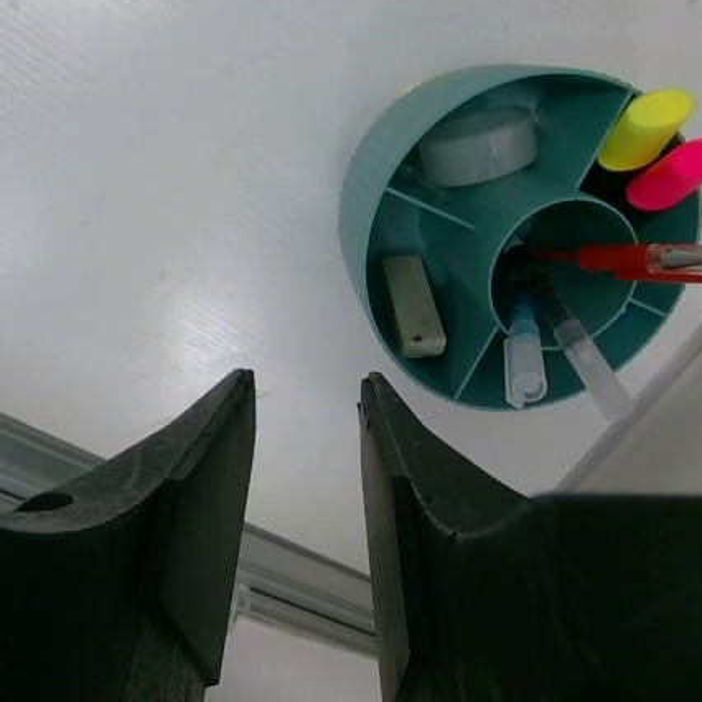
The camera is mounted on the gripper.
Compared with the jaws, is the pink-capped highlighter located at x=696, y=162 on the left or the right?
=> Relative to the gripper, the pink-capped highlighter located at x=696, y=162 is on the right.
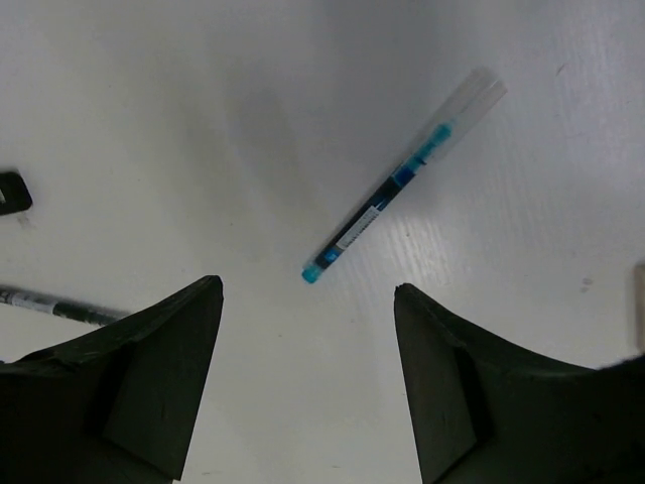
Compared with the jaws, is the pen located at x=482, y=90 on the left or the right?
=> Relative to the gripper, the pen located at x=482, y=90 is on the right.
